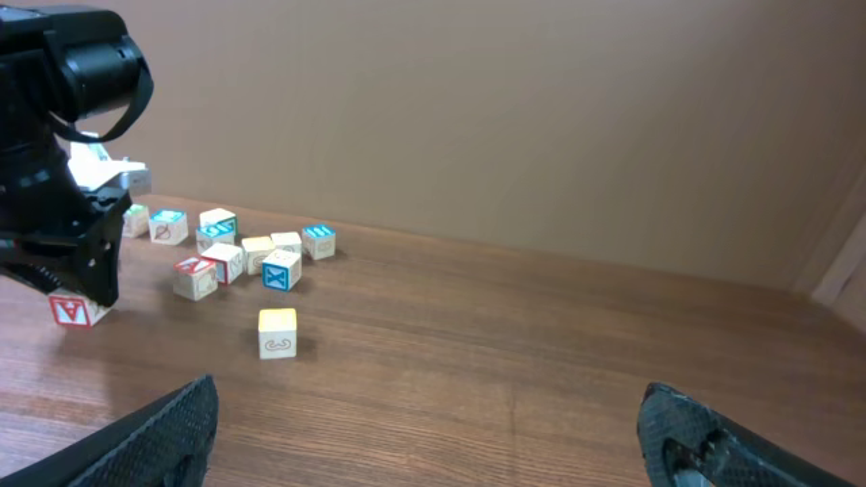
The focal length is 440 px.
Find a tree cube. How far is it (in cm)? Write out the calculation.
Pixel: (278, 319)
Opposite edges: (277, 310), (277, 357)
Apparent span = 357 − 310 = 47 px
Physical span ≈ 3.9 cm
Depth = focal length × physical span / apparent span = 440 × 3.9 / 47 = 36.5 cm
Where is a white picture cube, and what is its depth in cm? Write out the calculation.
Pixel: (223, 254)
Opposite edges: (215, 243), (237, 277)
Apparent span = √((237 − 215)² + (277 − 243)²) = 40 px
Physical span ≈ 4.4 cm
Depth = focal length × physical span / apparent span = 440 × 4.4 / 40 = 48.4 cm
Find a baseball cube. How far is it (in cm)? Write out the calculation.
Pixel: (257, 245)
Opposite edges: (257, 237), (261, 270)
Apparent span = √((261 − 257)² + (270 − 237)²) = 33 px
Physical span ≈ 3.8 cm
Depth = focal length × physical span / apparent span = 440 × 3.8 / 33 = 50.7 cm
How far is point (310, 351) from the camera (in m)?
0.38
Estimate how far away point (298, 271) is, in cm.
46.9
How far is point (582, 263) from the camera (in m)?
0.63
